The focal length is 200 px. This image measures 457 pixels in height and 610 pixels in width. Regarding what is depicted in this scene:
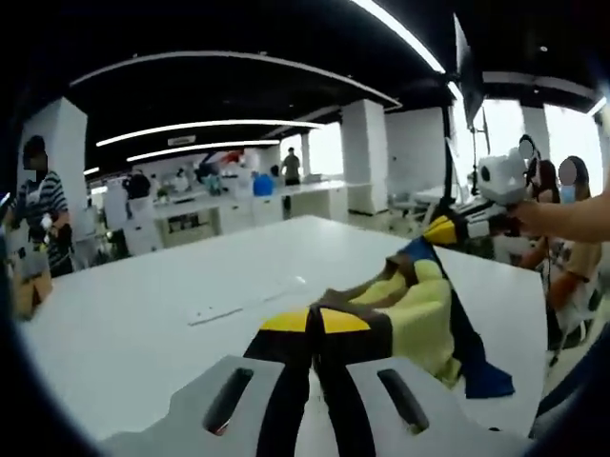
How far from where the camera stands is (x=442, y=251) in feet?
1.868

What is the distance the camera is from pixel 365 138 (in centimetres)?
369.8

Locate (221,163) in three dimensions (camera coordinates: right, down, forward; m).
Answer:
(-2.656, -1.772, 5.240)

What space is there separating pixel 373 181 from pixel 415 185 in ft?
3.313

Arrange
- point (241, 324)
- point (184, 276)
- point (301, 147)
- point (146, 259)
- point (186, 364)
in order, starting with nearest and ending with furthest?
1. point (186, 364)
2. point (241, 324)
3. point (184, 276)
4. point (146, 259)
5. point (301, 147)

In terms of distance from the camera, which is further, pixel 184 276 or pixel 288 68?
pixel 288 68

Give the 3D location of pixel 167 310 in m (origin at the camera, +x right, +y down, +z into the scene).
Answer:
(-0.349, 0.206, 0.356)

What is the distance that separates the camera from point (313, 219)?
1.115 meters

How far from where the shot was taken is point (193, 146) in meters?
4.689

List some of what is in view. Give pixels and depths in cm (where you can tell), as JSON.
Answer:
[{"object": "garment", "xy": [420, 308]}, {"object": "white table", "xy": [172, 325], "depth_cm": 31.3}]

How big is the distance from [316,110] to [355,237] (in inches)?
180.16

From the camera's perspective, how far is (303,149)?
544.7 cm

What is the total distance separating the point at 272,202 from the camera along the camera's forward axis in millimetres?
2428

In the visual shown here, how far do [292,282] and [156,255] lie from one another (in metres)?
0.677

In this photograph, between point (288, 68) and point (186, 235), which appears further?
point (186, 235)

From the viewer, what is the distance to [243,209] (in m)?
2.212

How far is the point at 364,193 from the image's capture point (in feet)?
12.441

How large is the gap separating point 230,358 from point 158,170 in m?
6.270
